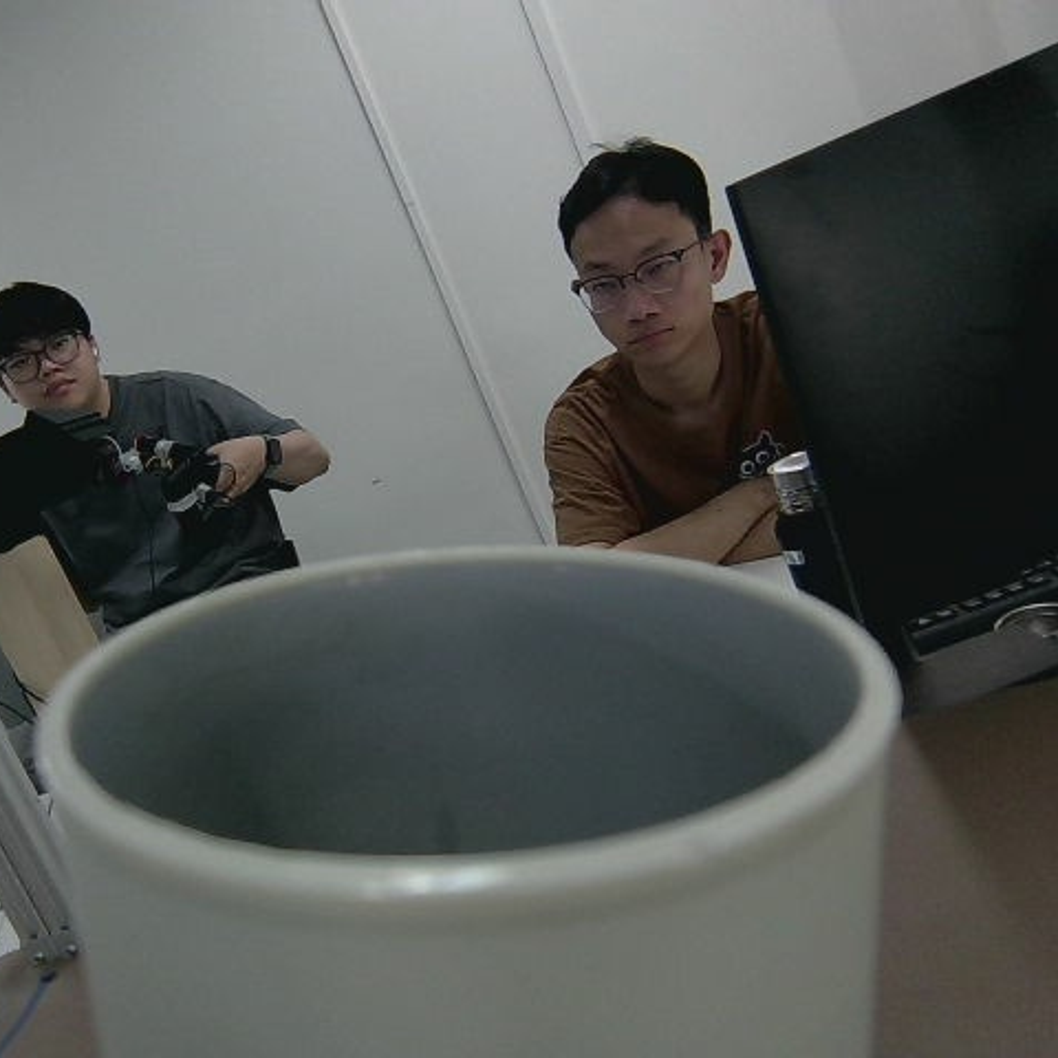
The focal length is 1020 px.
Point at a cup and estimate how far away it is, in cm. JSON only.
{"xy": [505, 803], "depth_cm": 14.0}
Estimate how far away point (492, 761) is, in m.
0.14
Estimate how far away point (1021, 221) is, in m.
0.64
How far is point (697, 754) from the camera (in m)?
0.12
